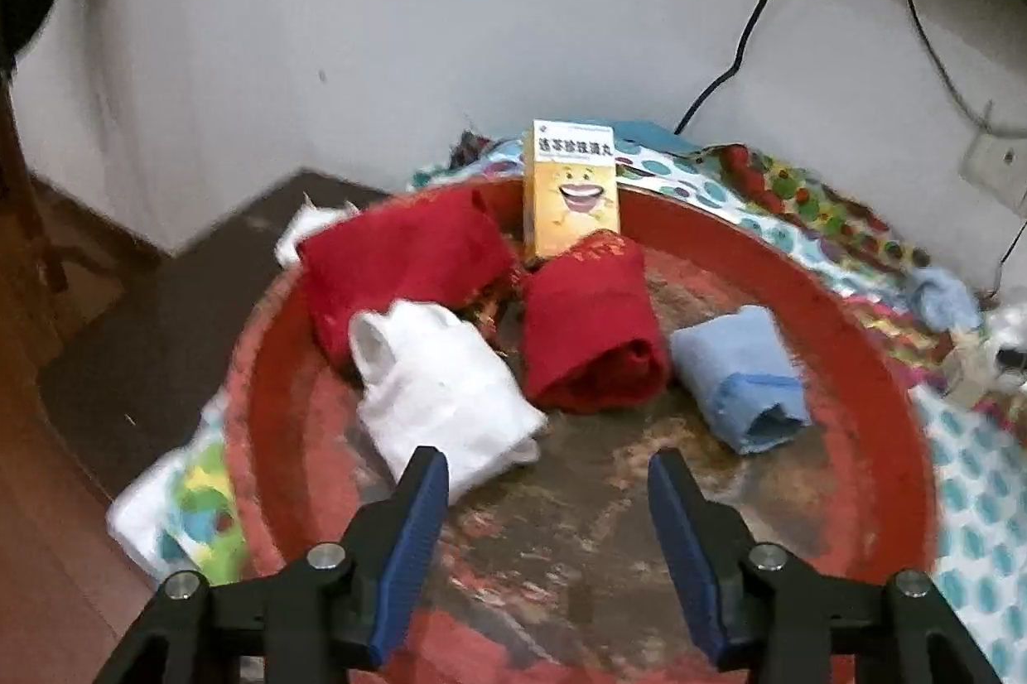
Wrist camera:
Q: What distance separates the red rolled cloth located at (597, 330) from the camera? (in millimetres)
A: I'd say 209 mm.
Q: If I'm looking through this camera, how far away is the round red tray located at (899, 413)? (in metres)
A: Roughly 0.215 m.
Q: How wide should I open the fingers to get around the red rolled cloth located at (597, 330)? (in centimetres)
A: About 6.3 cm across.
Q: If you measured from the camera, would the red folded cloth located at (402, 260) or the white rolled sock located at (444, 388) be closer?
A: The white rolled sock is nearer.
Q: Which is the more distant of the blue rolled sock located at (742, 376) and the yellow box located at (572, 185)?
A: The yellow box is the farther one.
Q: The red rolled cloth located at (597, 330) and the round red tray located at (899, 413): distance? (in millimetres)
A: Just about 170 mm.
